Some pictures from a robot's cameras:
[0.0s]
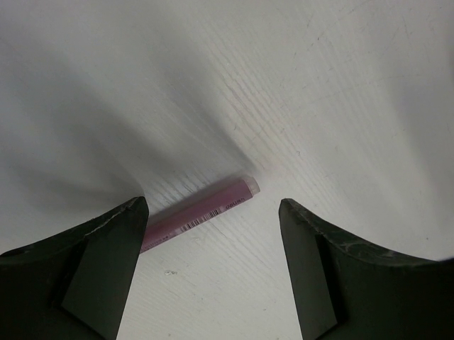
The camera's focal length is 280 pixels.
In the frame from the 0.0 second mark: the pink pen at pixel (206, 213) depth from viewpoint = 6.0 inches
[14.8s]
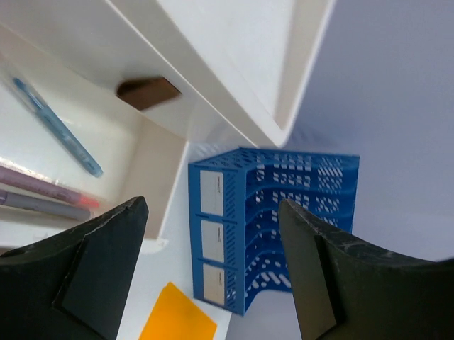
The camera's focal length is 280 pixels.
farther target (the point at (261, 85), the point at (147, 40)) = the point at (261, 85)
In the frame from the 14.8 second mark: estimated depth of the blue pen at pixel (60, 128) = 9.1 inches
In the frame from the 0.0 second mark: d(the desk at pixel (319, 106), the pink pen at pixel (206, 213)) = 3.3 inches
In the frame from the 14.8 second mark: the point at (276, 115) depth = 10.2 inches
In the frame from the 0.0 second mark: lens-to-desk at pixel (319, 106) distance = 5.9 inches
